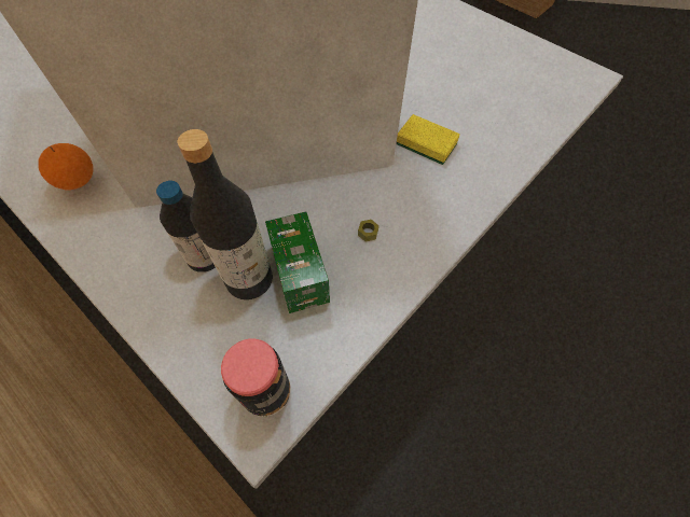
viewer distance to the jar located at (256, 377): 0.475m
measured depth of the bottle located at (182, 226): 0.583m
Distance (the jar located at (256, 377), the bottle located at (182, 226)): 0.242m
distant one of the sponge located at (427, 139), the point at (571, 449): the point at (571, 449)
